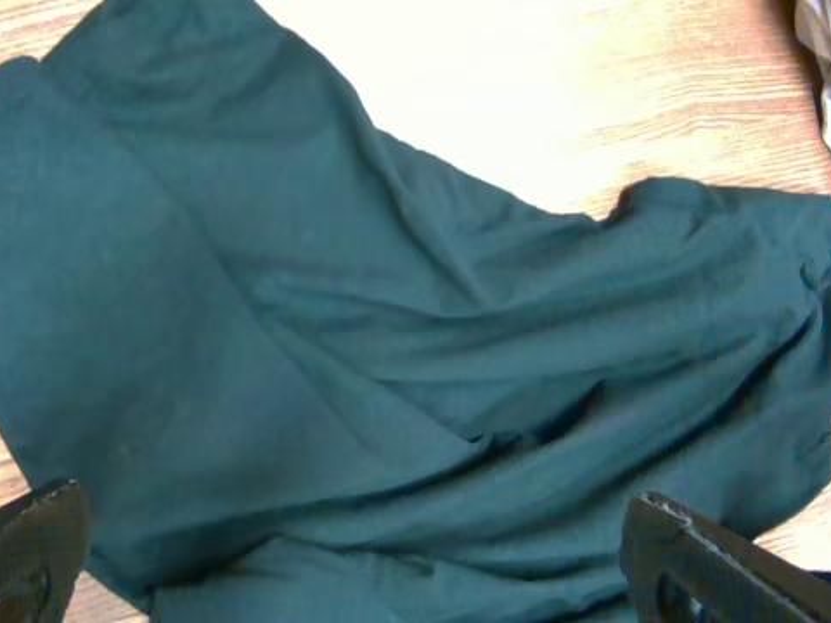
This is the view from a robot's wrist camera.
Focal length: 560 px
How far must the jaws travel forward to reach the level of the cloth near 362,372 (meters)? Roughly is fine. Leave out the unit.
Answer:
0.22
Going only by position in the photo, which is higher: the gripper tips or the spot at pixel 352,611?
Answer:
the gripper tips
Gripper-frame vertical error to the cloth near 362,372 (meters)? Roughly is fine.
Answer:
0.11 down
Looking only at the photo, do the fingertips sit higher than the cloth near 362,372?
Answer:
no
